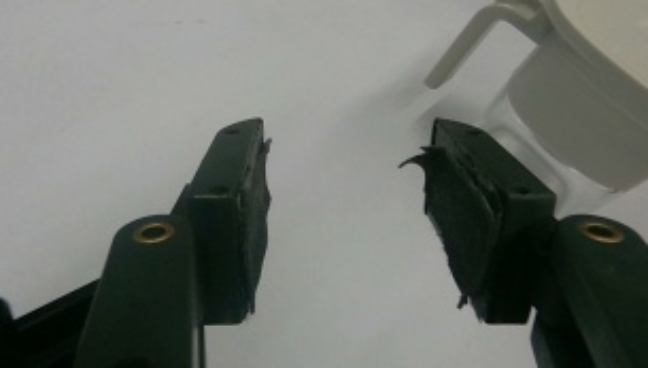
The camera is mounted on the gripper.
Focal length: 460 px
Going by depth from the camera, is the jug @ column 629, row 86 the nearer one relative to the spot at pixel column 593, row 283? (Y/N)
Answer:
N.
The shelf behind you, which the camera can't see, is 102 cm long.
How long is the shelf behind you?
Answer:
The shelf behind me is 102 cm long.
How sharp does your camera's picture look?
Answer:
A bit soft and grainy
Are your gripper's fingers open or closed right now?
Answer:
Open
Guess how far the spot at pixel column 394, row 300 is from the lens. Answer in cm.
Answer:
About 22.4 cm.
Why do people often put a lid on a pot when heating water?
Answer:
A lid keeps heat and steam in, so the water boils sooner.
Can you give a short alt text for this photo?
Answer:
A dark two-fingered gripper over a white surface, with a pale container with a handle at the upper right.
